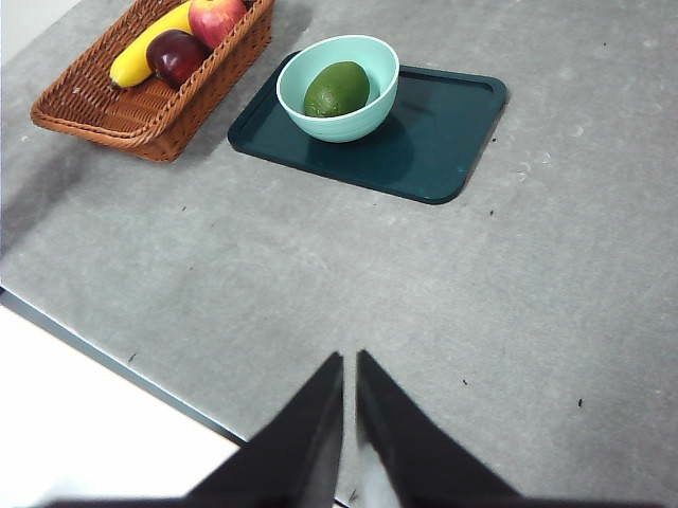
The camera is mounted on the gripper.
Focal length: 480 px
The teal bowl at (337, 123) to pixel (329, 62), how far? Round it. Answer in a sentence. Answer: Going straight from the teal bowl at (337, 123) to pixel (329, 62) covers 10 cm.
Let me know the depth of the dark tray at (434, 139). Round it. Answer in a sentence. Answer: The estimated depth of the dark tray at (434, 139) from the camera is 46 cm.
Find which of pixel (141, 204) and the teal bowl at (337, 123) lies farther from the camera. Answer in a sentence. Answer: Measured from the camera, the farther of pixel (141, 204) and the teal bowl at (337, 123) is pixel (141, 204).
